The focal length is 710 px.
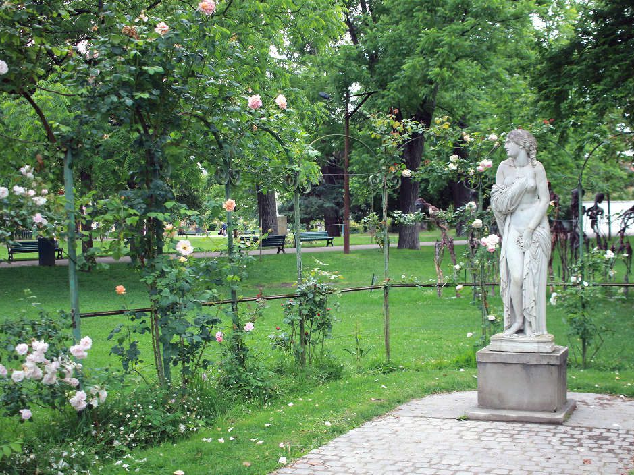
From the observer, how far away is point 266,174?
9.23 metres

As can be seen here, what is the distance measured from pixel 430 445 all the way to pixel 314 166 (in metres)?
12.1

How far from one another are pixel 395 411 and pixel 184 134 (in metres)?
3.70

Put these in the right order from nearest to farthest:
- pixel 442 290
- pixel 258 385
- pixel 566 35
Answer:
pixel 258 385 < pixel 442 290 < pixel 566 35

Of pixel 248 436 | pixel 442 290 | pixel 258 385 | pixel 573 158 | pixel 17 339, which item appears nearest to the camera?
pixel 17 339

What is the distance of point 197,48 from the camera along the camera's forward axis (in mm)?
7342

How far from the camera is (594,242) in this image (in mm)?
21926

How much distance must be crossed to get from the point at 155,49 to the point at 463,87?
20569mm

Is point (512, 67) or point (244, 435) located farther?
point (512, 67)

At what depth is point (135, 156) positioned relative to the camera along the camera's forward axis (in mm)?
7165

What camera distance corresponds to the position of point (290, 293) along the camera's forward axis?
66.2ft

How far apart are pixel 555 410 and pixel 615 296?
3.73 meters

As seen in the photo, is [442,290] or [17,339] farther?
[442,290]

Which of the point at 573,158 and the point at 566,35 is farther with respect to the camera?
the point at 566,35

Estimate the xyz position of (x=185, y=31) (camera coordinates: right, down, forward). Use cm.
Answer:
(-155, -243, 831)

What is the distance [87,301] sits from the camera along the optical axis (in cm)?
1827

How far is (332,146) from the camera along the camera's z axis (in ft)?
103

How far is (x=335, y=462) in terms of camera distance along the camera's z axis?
19.2ft

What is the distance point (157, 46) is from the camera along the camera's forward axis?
682 centimetres

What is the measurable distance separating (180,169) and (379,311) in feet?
32.7

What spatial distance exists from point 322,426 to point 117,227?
2.73m

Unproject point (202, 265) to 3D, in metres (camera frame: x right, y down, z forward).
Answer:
(-1.16, 0.28, 7.17)

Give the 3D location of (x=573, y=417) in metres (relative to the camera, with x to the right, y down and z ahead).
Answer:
(2.59, 1.81, 7.19)
